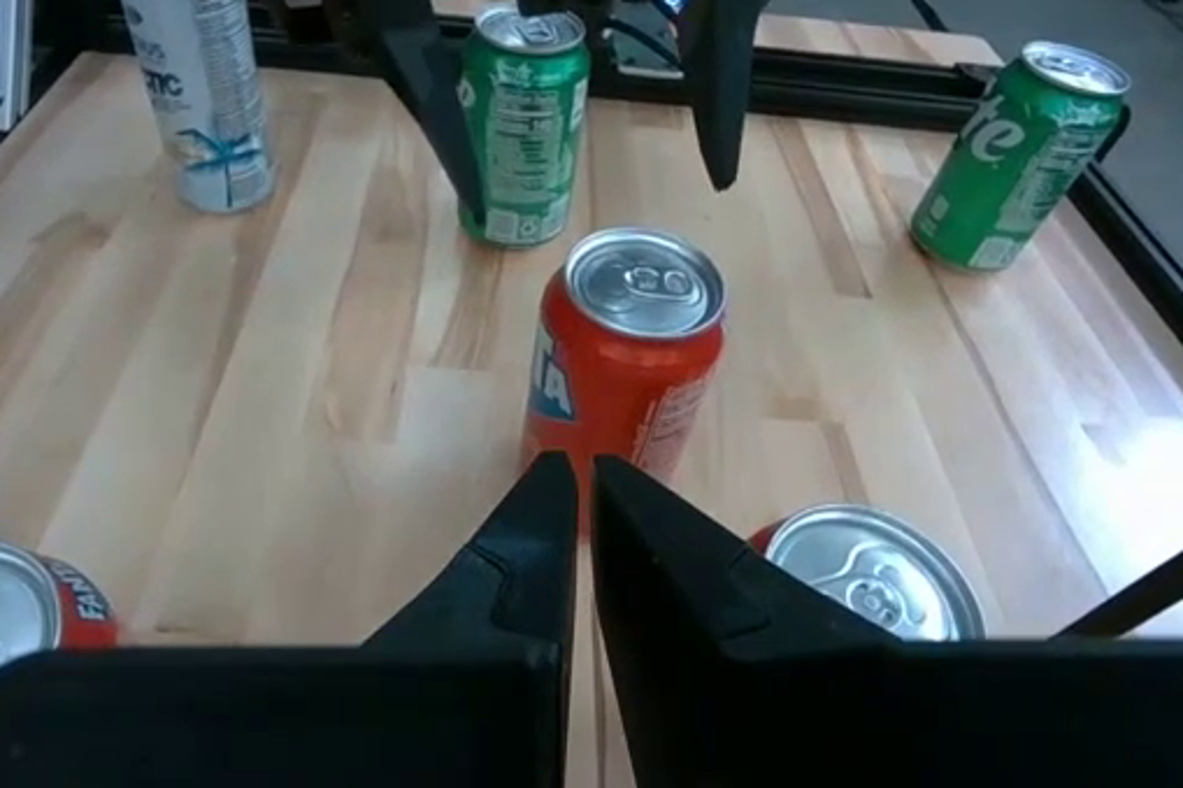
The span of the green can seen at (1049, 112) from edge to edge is 6.6 cm.
